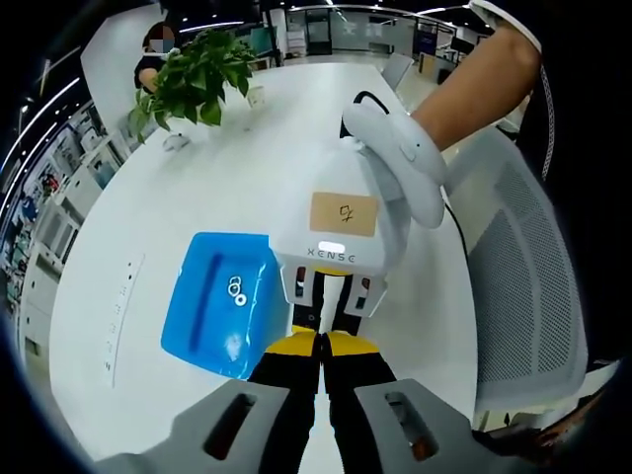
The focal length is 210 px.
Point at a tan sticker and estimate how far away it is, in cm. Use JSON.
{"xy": [350, 214], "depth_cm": 8.0}
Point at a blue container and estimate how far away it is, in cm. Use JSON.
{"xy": [220, 336], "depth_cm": 22.5}
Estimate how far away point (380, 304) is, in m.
0.242
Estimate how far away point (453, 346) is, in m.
0.199
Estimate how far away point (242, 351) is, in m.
0.214
